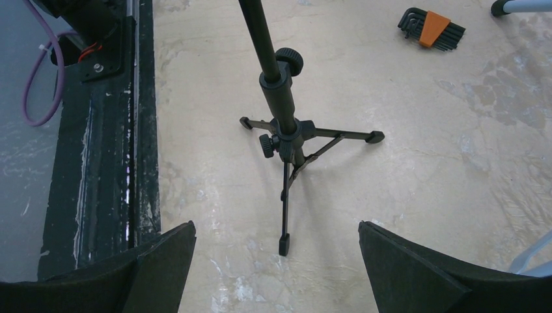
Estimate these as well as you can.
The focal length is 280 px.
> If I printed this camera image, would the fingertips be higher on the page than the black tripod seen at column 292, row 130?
no
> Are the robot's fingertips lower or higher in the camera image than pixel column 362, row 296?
higher
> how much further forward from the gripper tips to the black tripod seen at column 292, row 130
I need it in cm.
10.7 centimeters
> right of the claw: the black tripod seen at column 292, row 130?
yes
